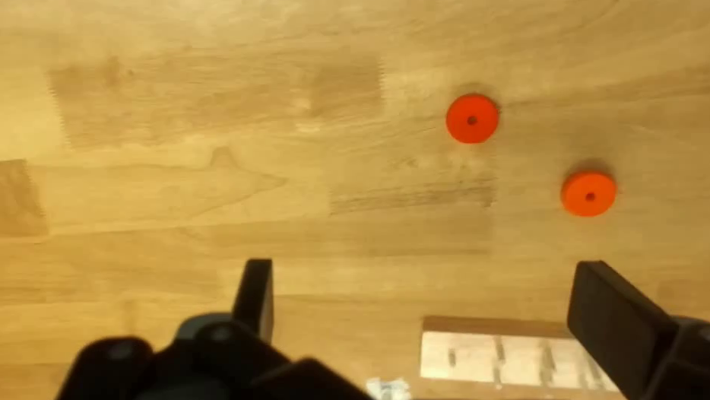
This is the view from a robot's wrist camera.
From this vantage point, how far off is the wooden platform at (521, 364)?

20.1 in.

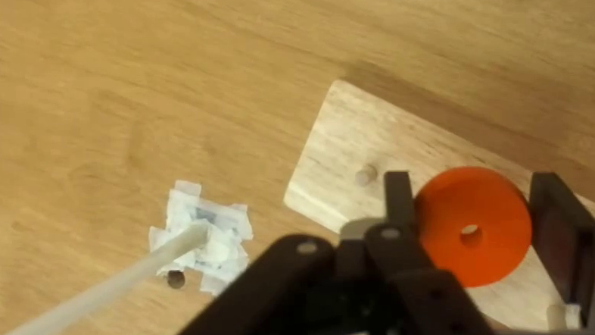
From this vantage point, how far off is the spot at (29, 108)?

10.8 in.

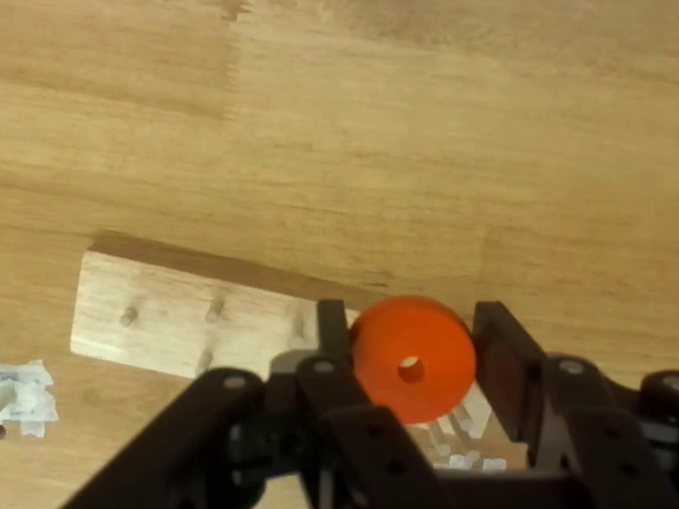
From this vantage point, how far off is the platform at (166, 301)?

11.3 in.

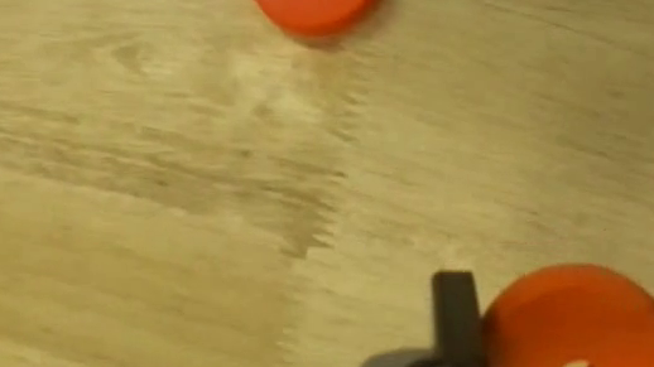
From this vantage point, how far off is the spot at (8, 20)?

10.5 in.

